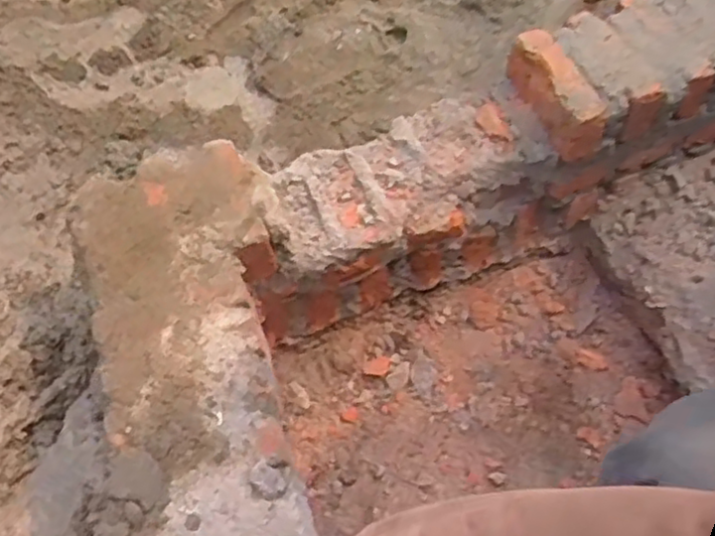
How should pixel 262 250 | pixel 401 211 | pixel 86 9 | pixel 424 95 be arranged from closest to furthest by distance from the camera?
pixel 262 250 → pixel 401 211 → pixel 424 95 → pixel 86 9

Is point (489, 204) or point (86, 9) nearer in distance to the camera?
point (489, 204)

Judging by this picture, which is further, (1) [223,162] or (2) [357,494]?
(2) [357,494]

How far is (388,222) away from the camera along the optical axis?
85.2 centimetres

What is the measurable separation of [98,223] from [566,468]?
62.8cm

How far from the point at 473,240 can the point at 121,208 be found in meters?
0.432

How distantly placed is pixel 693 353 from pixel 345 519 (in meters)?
0.454

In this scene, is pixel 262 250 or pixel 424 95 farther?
pixel 424 95

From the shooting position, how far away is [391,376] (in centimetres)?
95.9

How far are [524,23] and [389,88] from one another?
25.7cm

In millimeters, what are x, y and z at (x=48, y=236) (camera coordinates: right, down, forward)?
(-443, -45, 1038)

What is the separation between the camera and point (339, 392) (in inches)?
37.39

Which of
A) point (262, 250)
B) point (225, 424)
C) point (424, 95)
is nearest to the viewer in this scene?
point (225, 424)

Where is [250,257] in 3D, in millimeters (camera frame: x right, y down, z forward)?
(-114, -11, 775)

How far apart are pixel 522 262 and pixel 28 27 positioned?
90.9cm

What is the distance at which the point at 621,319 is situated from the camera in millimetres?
953

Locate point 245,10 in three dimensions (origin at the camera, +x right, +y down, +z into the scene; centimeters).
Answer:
(-19.6, -45.1, 127.0)

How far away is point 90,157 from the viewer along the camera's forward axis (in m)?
1.107

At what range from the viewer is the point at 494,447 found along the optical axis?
35.89 inches

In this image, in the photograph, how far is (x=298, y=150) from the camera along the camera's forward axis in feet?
3.713

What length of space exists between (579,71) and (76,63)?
2.657 feet

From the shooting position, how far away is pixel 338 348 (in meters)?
0.971

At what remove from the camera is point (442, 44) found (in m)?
1.123
